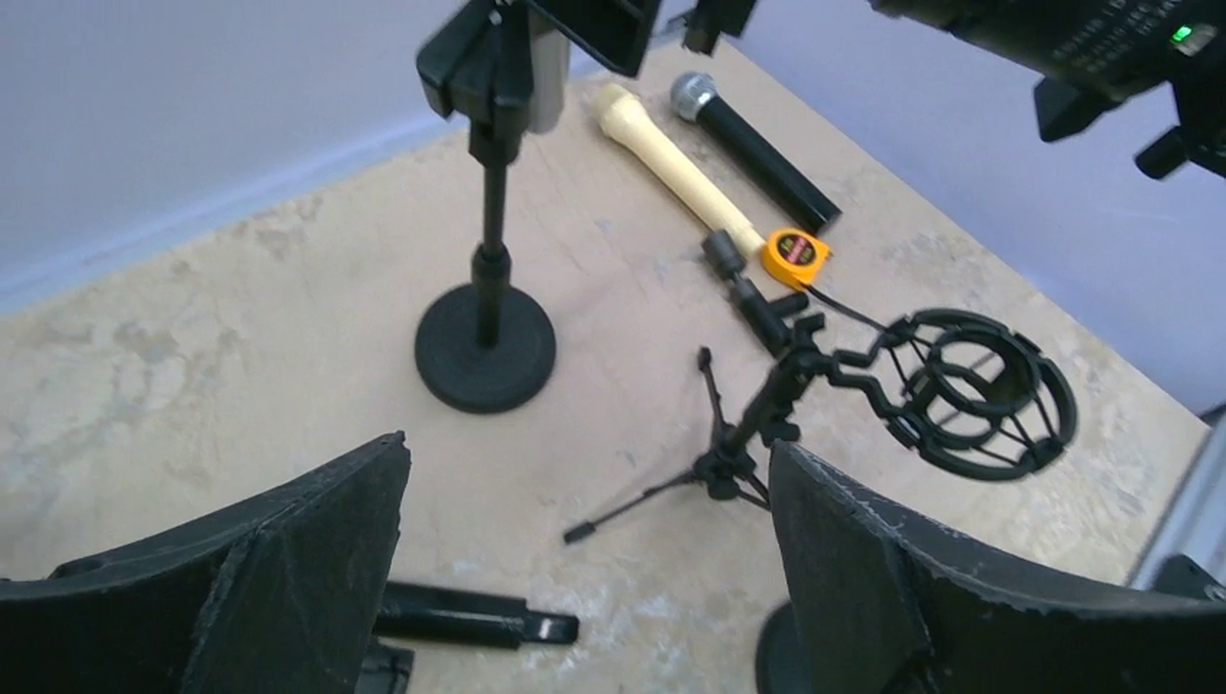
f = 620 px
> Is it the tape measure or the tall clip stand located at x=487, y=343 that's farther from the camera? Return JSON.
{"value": "tape measure"}
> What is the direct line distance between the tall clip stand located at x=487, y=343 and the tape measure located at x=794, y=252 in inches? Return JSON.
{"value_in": 12.0}
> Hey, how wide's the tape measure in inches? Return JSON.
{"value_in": 2.2}
